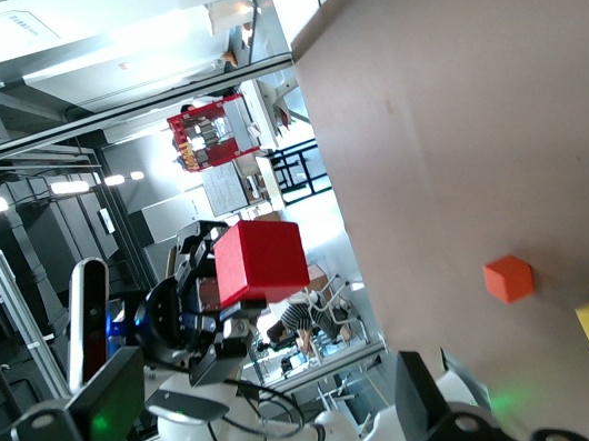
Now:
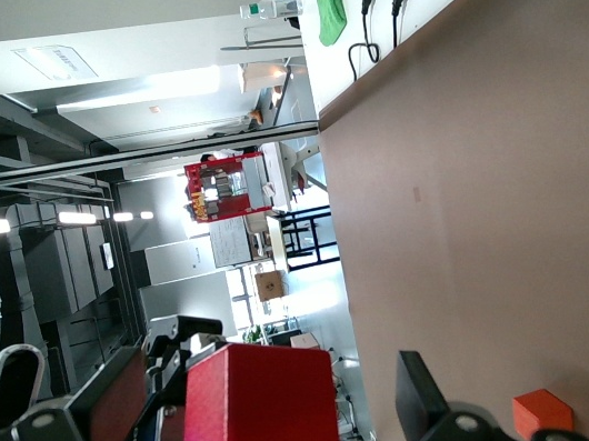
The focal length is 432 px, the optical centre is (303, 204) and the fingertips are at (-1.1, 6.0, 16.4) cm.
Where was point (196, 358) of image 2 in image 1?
[216, 240]
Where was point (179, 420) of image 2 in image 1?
[212, 285]
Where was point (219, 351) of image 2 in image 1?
[231, 228]
